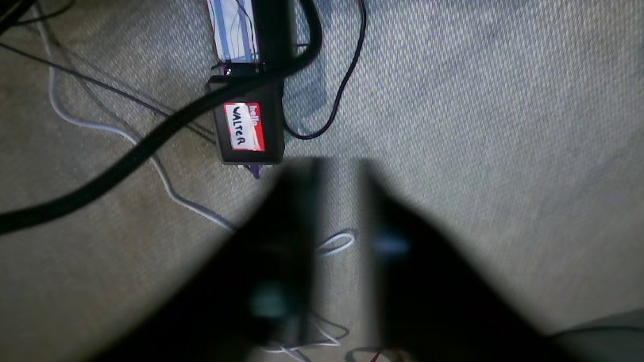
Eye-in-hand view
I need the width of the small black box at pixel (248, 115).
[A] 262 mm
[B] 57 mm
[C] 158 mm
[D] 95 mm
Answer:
D
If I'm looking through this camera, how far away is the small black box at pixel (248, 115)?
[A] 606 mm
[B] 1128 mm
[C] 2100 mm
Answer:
A
